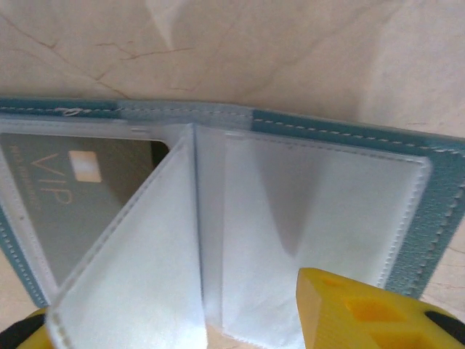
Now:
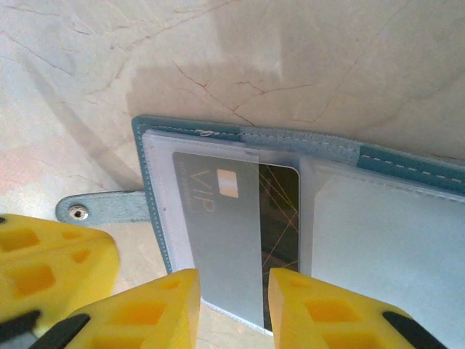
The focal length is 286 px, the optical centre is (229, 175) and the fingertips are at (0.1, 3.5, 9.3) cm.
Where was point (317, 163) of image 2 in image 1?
[213, 133]
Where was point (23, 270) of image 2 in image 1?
out of view
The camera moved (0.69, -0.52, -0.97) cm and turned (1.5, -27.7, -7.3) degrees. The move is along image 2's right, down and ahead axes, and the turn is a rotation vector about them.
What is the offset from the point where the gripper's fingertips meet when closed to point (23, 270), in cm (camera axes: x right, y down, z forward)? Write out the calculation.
Same point in image 1: out of view, so can't triangulate
Depth by eye ≈ 8.1 cm
Right of the camera = (x − centre x) × depth / focal length = (23 − 229) × 8.1 / 286 = -5.8 cm
Down from the camera = (y − centre y) × depth / focal length = (270 − 175) × 8.1 / 286 = 2.7 cm
From the fingertips = (right, down, depth) − fingertips = (-5.8, 2.7, 8.1) − (0.1, 3.5, 9.3) = (-5.9, -0.8, -1.2) cm
Would closing now pinch that exact spot? no
